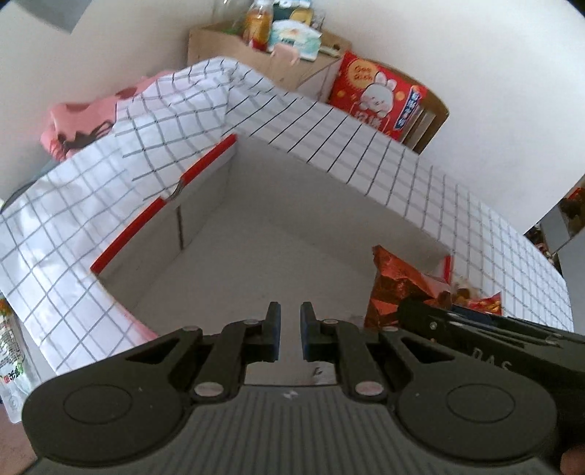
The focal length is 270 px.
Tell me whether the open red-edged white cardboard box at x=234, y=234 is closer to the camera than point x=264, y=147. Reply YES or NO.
NO

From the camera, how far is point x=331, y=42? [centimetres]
85.5 cm

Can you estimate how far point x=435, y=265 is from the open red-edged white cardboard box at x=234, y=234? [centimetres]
24.3 cm

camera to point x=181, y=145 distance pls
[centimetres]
40.1 cm

